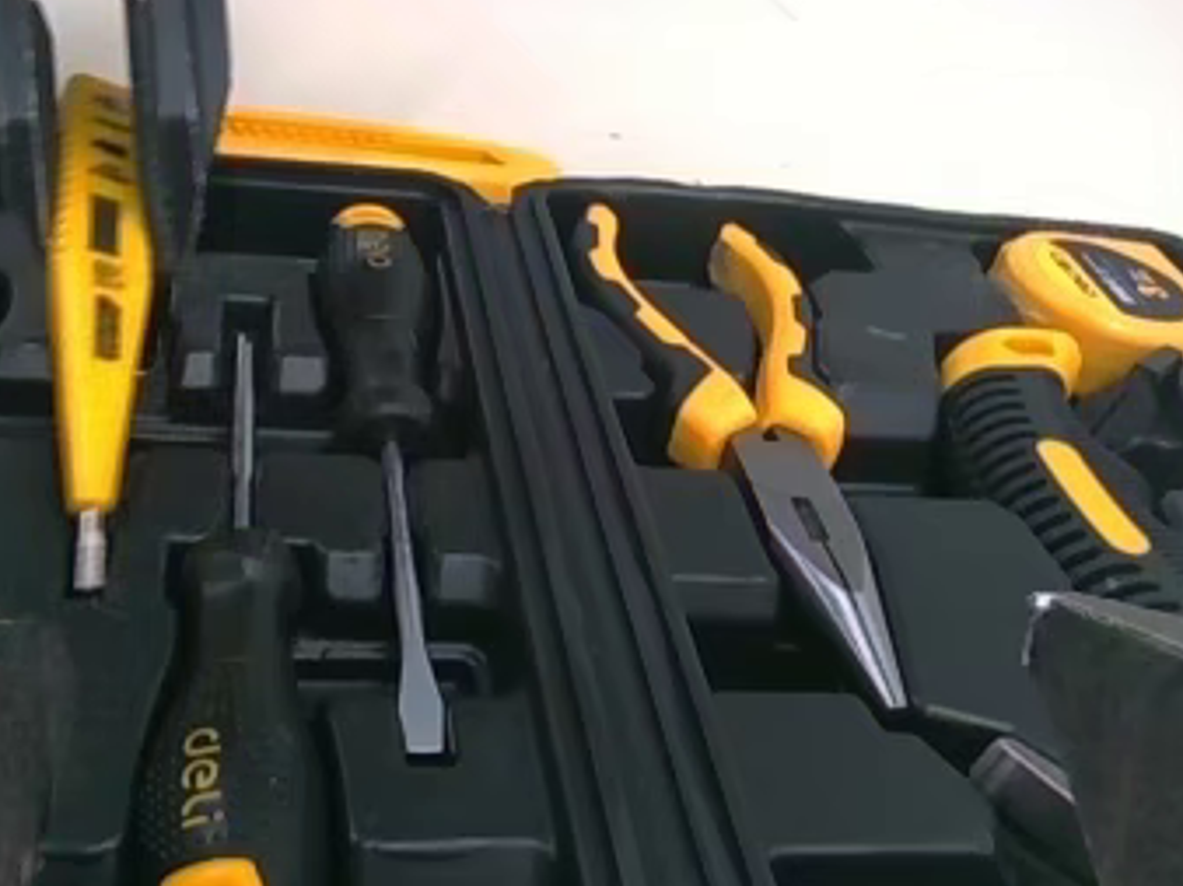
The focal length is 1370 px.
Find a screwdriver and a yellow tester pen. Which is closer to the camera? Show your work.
Screwdriver: pixel (369, 271), depth ≈ 28.8 cm
Yellow tester pen: pixel (96, 250), depth ≈ 25.8 cm
Compare the depths: 25.8 < 28.8
Closer to the camera: yellow tester pen
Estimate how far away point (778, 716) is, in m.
0.207
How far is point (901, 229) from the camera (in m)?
0.346
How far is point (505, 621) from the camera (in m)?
0.223
